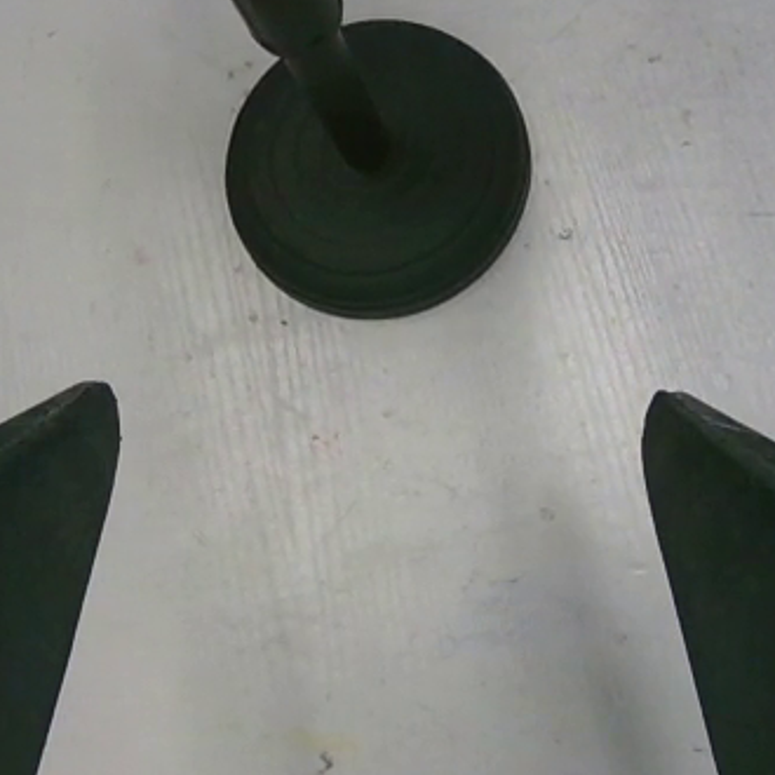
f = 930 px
I want to know the distance between the gripper fingertips and the black stand seen at (379, 172). A rough figure will do.
Answer:
0.18 m.
